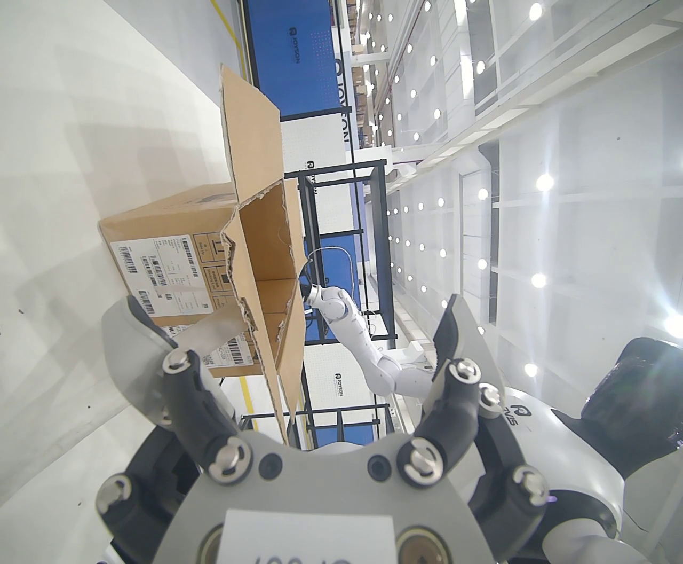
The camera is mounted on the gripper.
Which sits closer to the camera, the point at (534, 347) or the point at (267, 13), in this frame?
[A] the point at (534, 347)
[B] the point at (267, 13)
[B] the point at (267, 13)

Distance, the point at (502, 89) to the point at (573, 153)?
[A] 11.1 feet
[B] 5.1 feet
[B] 5.1 feet

how far away is the point at (267, 13) from the point at (521, 366)
[A] 46.5 feet
[B] 31.3 feet
[C] 21.1 feet
[D] 14.2 feet
[C] 21.1 feet

